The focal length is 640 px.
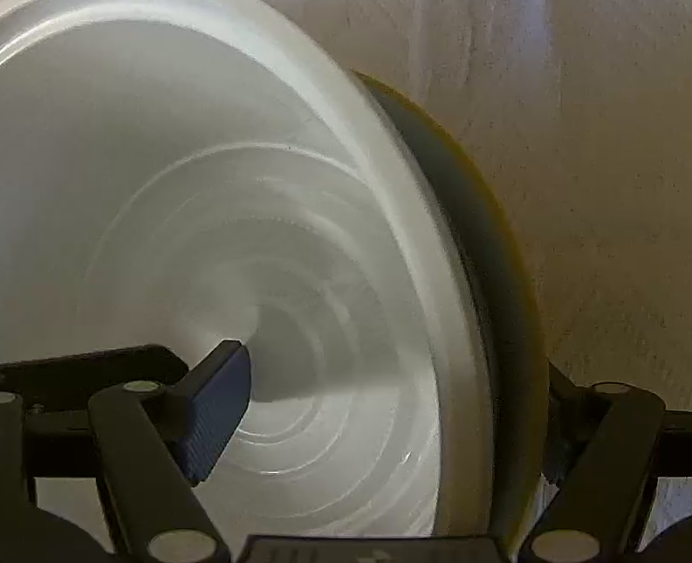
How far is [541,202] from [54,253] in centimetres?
13.4

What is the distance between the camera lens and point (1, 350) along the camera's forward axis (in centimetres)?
13.8

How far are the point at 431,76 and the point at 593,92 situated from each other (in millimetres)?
55

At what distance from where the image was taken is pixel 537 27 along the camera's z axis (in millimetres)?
186

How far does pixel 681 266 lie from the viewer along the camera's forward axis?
160 mm

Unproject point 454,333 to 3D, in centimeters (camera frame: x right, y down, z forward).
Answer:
(1.2, 0.6, 7.1)

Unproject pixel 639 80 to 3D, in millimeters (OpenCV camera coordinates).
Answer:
(86, -57, 168)

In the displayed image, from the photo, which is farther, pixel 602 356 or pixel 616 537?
pixel 602 356

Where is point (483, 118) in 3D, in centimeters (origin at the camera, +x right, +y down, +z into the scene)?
(4.3, -5.0, 19.4)

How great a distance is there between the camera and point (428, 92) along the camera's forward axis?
20.5 centimetres

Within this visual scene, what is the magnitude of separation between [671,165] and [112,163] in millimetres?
146

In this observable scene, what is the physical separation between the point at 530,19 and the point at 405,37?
45 mm

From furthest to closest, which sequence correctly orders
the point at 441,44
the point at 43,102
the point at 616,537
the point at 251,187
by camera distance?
1. the point at 441,44
2. the point at 251,187
3. the point at 43,102
4. the point at 616,537

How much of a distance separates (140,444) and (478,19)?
173mm

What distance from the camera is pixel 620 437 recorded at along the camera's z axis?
8.0cm

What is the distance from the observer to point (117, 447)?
77mm

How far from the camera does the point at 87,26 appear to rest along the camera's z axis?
99mm

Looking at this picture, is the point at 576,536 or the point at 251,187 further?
the point at 251,187

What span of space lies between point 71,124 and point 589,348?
0.144m

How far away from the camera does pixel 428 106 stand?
205 mm

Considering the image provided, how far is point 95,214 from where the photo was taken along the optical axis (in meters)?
0.143

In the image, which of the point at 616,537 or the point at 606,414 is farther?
the point at 606,414

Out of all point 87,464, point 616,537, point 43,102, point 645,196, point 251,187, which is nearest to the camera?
point 616,537
